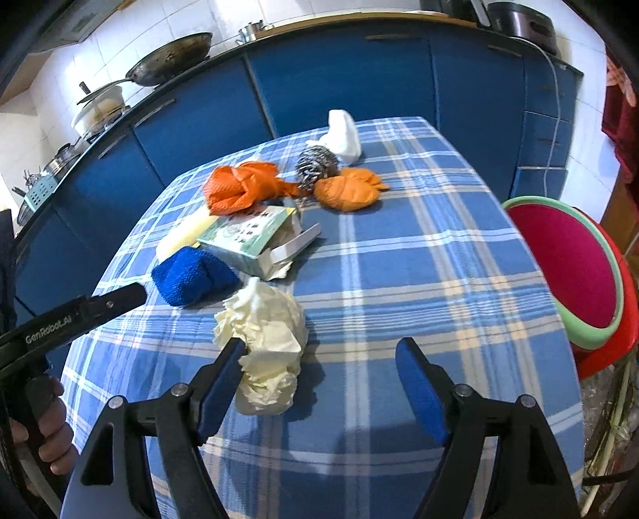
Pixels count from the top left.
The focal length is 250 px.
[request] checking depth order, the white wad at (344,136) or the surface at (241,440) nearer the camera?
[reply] surface at (241,440)
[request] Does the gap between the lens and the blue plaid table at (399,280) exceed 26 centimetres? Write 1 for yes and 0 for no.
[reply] 0
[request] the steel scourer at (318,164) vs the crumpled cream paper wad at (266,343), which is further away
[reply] steel scourer
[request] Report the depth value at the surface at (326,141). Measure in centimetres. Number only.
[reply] 27.0
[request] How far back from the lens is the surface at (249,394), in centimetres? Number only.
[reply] 10.2
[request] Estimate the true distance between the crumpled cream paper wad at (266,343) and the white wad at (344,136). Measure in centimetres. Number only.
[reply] 24.3
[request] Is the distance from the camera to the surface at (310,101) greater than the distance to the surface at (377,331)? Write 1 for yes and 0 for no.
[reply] 1
